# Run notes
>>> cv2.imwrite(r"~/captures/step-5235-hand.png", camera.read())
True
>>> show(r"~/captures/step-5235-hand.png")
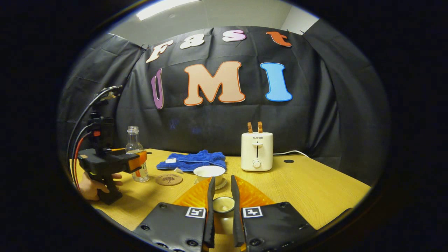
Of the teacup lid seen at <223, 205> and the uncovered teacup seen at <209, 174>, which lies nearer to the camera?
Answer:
teacup lid
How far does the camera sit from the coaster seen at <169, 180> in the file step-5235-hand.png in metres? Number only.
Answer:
0.306
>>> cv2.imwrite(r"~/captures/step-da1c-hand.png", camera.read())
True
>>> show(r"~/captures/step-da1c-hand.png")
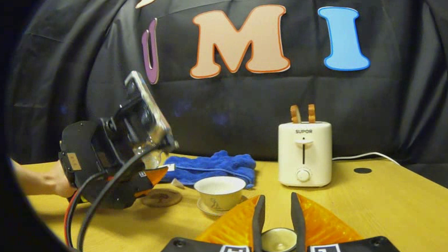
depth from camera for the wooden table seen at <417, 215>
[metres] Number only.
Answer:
0.128
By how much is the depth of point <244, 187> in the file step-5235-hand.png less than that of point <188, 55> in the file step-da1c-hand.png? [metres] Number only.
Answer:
0.596
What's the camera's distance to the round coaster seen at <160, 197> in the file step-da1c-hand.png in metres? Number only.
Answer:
0.365
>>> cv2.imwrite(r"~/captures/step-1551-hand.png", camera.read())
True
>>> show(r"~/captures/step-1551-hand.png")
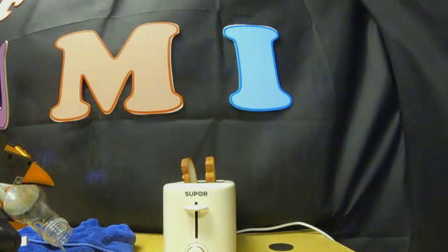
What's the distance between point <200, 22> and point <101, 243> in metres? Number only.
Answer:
0.698
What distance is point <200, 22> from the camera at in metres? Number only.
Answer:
0.687
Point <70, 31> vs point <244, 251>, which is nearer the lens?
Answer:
point <244, 251>
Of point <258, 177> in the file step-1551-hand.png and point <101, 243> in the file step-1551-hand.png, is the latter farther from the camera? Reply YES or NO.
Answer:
NO
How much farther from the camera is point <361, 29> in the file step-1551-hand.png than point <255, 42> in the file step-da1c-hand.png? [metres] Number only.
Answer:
0.103
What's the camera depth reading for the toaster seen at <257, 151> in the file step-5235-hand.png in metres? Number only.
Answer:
0.392
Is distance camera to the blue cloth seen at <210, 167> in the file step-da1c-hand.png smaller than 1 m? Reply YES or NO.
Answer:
YES
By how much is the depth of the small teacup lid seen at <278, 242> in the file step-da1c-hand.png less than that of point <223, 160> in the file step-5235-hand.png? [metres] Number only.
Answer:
0.411
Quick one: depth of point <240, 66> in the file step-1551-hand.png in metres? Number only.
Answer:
0.665
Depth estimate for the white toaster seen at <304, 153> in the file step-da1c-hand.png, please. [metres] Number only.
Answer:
0.365
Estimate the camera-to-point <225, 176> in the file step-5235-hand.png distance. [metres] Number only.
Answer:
0.374
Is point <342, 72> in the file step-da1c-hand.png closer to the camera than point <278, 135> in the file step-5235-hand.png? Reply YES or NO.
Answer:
YES
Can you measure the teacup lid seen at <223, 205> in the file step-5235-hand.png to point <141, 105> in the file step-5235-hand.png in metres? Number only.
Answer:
1.029
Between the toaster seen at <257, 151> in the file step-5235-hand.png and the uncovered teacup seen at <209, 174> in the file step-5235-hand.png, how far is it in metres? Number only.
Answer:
0.198
